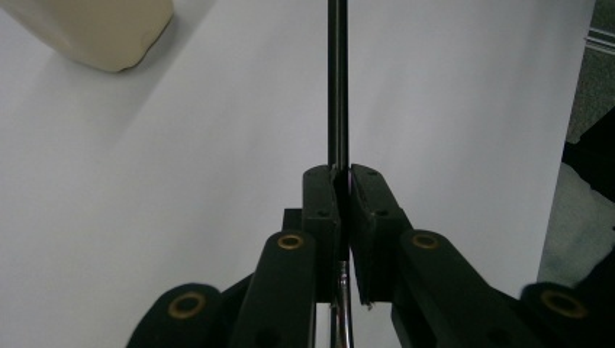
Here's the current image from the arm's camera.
Measured from the camera, the rod @ (337, 80) is 9.9 cm away.
Measured from the camera, point (209, 219) is 19.8 cm away.
Measured from the camera, point (205, 32) is 24.7 cm away.
